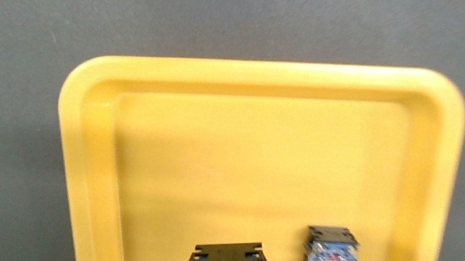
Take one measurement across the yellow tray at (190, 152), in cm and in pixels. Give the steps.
True span ≈ 26.5 cm
Opposite edges: (68, 188), (446, 212)
Span in pixels = √((446 − 68)² + (212 − 188)²) = 379 px
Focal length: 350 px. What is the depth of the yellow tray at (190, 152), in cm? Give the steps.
Depth = focal length × true span ÷ span in pixels = 350 × 26.5 ÷ 379 = 24.5 cm
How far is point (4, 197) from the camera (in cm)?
27.7
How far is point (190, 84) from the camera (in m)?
0.23
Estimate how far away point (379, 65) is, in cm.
24.4
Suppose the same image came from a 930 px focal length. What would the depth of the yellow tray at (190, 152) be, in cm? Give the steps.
Depth = focal length × true span ÷ span in pixels = 930 × 26.5 ÷ 379 = 65.0 cm
